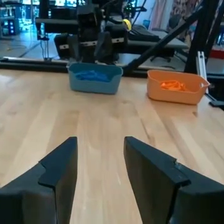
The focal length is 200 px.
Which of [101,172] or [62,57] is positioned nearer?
[101,172]

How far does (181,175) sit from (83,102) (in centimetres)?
45.9

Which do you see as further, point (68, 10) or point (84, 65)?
point (68, 10)

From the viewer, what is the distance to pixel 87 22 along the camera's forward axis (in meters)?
0.50

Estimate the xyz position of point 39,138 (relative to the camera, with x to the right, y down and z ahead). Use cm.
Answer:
(-13.5, 4.9, 36.1)

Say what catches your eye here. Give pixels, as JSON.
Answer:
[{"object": "blue rubber bands", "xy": [92, 75]}]

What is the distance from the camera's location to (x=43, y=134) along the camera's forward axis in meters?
0.37

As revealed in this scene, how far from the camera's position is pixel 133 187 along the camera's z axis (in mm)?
94

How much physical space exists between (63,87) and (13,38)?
4.85m

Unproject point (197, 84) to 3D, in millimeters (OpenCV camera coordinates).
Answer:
(240, -79, 615)

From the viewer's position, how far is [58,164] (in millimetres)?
71

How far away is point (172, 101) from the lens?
1.880ft

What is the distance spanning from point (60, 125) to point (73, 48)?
0.719ft

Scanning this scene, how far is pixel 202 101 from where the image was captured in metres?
0.61

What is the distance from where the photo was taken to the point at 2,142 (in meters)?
0.34

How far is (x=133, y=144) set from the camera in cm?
9.6

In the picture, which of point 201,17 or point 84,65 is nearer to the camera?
point 84,65
